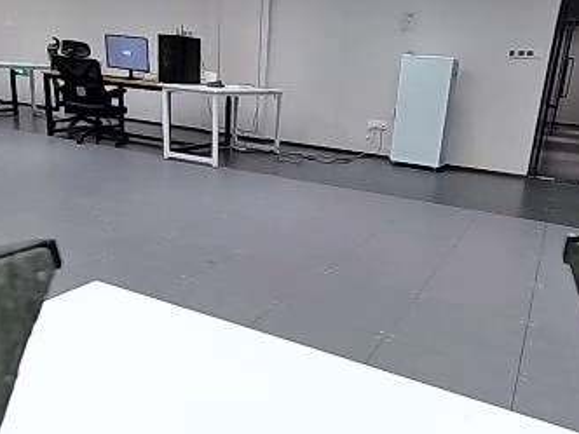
(1) What is the range offset of point (103, 305) behind point (443, 398)?
A) 9.0 cm B) 46.9 cm C) 15.6 cm D) 27.1 cm
Solution: C)
(2) What's the distance to point (138, 389) from the camera position?
A) 64.4 cm B) 29.6 cm C) 43.7 cm
Solution: C)
(3) Could you figure out which of point (234, 373) and point (136, 297) is farther away?
A) point (136, 297) B) point (234, 373)
Solution: A)
(4) Find the distance between point (93, 393) and the camera.
A) 43.0 cm B) 82.5 cm
Solution: A)
